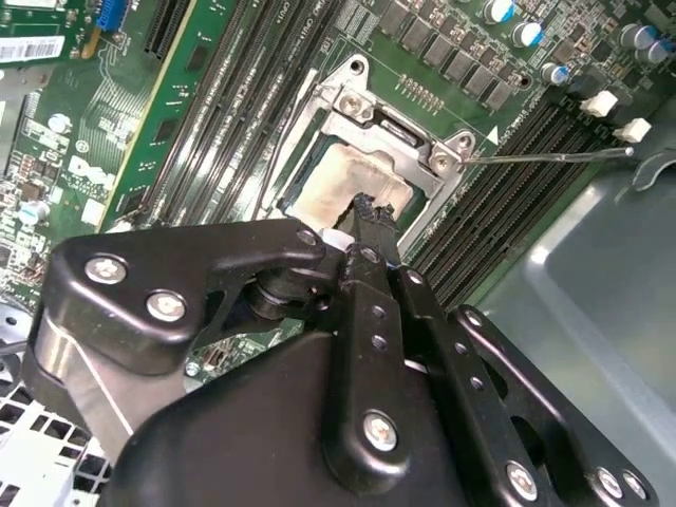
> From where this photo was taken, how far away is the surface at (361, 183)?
181 millimetres
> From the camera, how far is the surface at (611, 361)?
149 millimetres
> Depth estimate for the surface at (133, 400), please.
62 millimetres
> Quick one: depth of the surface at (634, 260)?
161 millimetres
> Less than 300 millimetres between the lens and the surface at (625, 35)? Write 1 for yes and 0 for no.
1
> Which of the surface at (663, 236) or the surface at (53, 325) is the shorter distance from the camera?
the surface at (53, 325)
